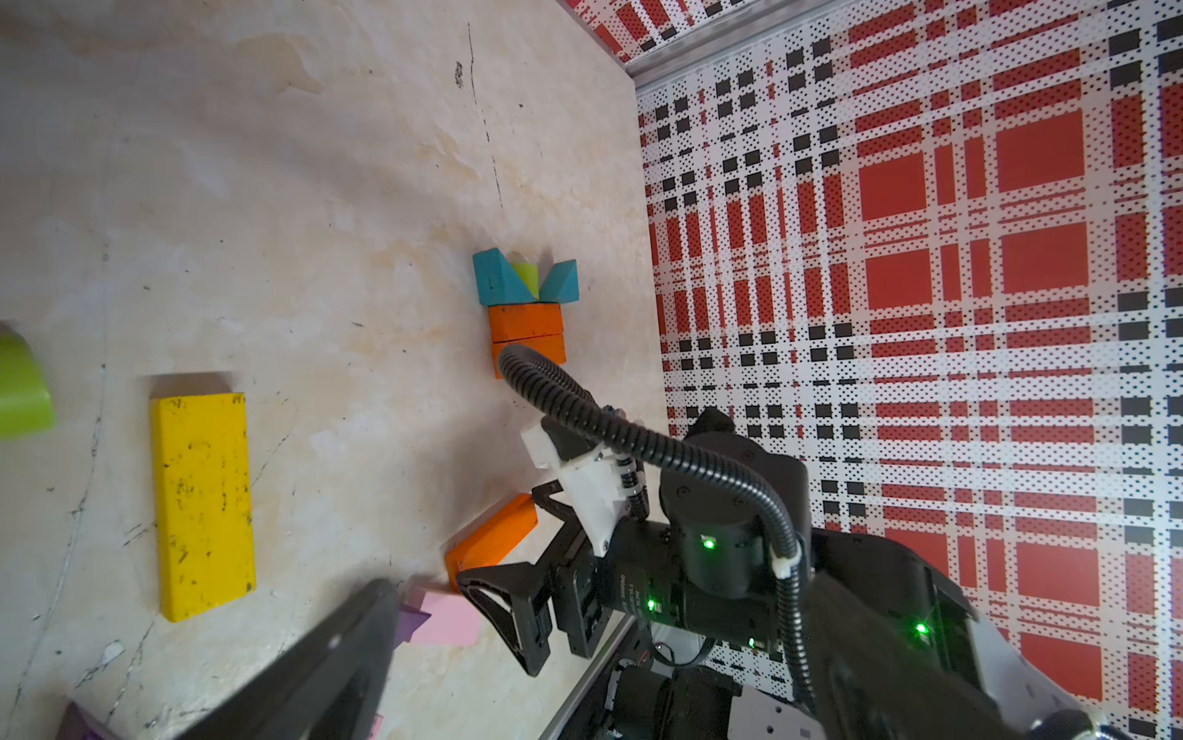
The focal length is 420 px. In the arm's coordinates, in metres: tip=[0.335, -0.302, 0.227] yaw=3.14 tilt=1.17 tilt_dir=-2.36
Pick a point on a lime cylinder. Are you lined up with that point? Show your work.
Lime cylinder: at (526, 277)
Going straight down, the gripper lands at: (240, 539)
Offset right in the picture ~ 0.179 m
Offset up in the picture ~ 0.189 m
Picture right, in the arm's axes = (cos(yaw), sin(yaw)) = (cos(3.14), sin(3.14)) = (-1.000, 0.002)
Picture up, in the arm's axes = (-sin(yaw), cos(yaw)) = (-0.002, -1.000)
Move = offset right * picture right + offset up * picture up = 0.179 * (-1.000, 0.002) + 0.189 * (-0.002, -1.000) = (-0.179, -0.189) m
Goal = tip + move = (0.335, -0.302) + (-0.179, -0.189) = (0.156, -0.491) m
Distance to move = sqrt((-0.179)**2 + (-0.189)**2) = 0.260 m
Lined up (within 0.02 m)? 0.260 >= 0.02, so no
